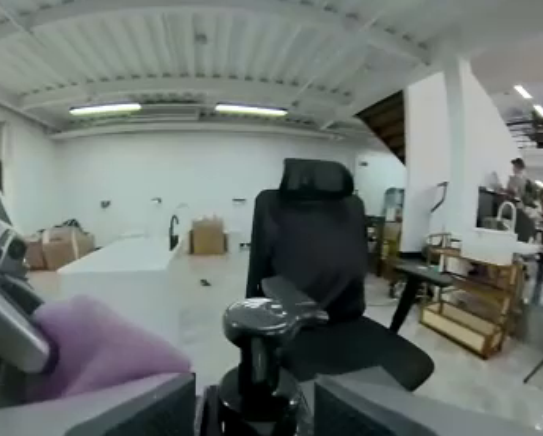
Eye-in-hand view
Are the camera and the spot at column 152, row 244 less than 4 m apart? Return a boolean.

True

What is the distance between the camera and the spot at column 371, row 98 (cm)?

The spot at column 371, row 98 sits about 357.7 cm away.

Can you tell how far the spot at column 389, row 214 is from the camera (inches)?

163.6 in.

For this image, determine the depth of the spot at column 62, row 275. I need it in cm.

The spot at column 62, row 275 sits about 113.9 cm away.

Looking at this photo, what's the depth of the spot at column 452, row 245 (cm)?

192.1 cm or so.

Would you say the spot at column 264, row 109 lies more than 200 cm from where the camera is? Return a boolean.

True

